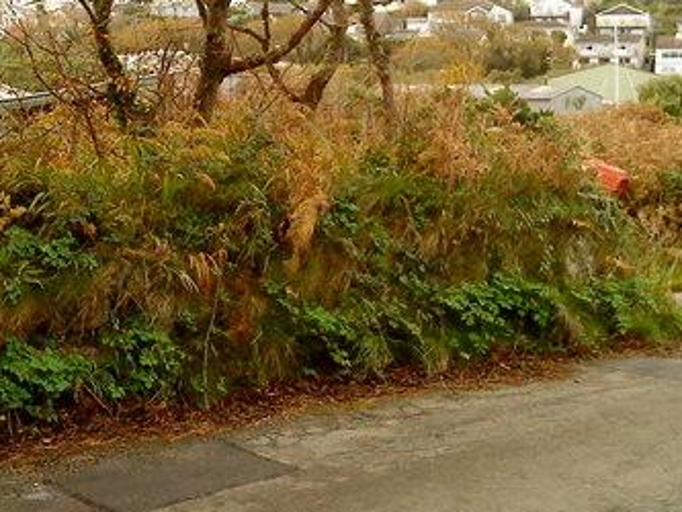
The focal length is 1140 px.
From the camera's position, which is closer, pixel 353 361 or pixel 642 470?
pixel 642 470

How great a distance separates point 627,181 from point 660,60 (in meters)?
62.9

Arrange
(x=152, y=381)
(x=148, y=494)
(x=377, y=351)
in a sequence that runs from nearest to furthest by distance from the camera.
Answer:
1. (x=148, y=494)
2. (x=152, y=381)
3. (x=377, y=351)

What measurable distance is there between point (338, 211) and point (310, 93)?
2.06 metres

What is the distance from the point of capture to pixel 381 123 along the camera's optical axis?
9.59 meters

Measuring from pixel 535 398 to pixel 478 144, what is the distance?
2.54 meters

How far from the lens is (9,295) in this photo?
20.9ft

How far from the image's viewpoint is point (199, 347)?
7.17 meters

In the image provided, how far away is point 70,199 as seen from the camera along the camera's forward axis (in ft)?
22.8

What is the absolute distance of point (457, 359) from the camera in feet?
28.2

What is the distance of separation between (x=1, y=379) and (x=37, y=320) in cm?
47

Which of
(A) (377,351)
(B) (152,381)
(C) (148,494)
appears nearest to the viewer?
(C) (148,494)

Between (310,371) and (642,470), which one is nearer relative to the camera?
(642,470)

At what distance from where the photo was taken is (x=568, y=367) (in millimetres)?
8944

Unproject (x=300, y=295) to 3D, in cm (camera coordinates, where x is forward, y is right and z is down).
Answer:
(776, -28, 27)

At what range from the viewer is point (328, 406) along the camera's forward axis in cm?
739

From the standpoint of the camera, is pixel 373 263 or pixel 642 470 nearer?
pixel 642 470

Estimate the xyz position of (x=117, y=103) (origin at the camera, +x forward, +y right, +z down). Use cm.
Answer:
(884, -176, -121)

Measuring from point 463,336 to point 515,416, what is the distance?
52.8 inches

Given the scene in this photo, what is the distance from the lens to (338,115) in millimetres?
9857

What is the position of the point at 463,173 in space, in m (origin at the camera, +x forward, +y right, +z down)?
(9.06, 0.96, -0.66)

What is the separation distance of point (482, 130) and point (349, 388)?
3.22 m

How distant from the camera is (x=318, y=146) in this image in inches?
330
